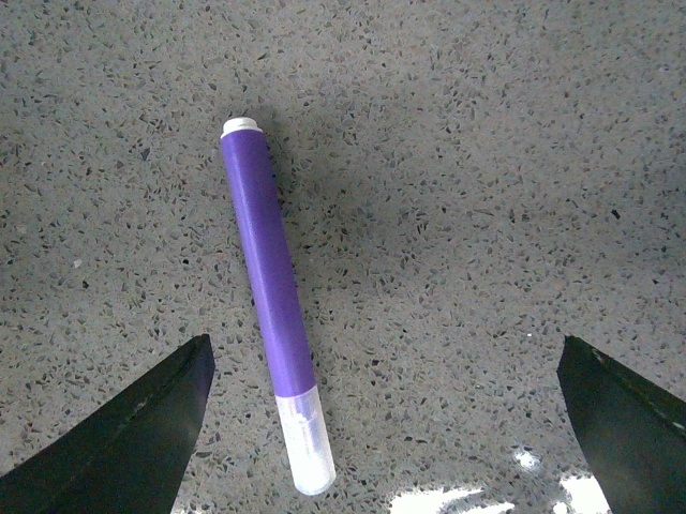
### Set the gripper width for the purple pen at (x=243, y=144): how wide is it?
0.015 m.

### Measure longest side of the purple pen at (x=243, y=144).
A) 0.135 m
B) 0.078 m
A

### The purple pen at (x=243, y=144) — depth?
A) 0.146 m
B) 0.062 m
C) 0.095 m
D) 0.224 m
A

